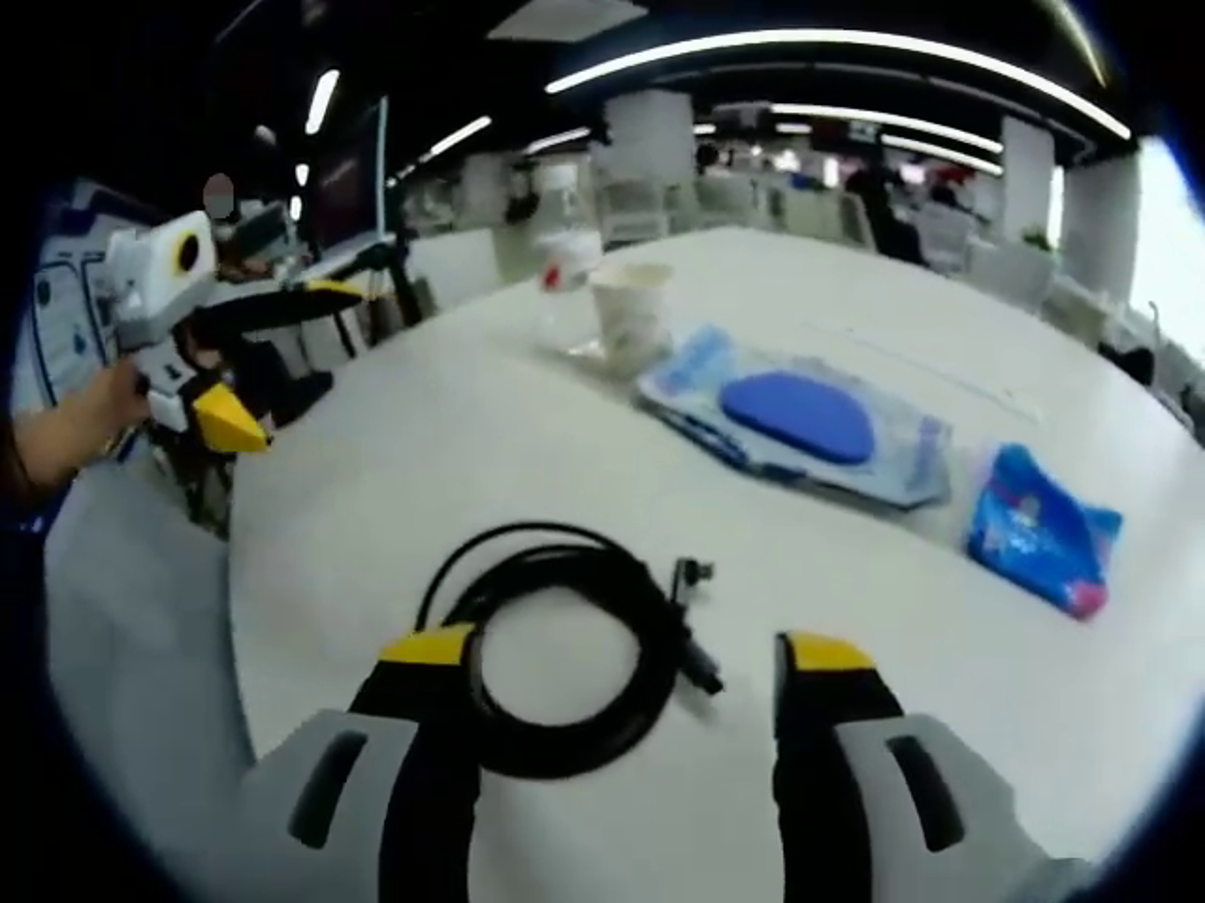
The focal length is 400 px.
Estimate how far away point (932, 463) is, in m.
0.172
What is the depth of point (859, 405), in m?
0.238
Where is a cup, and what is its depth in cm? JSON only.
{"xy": [629, 290], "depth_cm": 26.1}
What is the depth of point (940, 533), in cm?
16.6
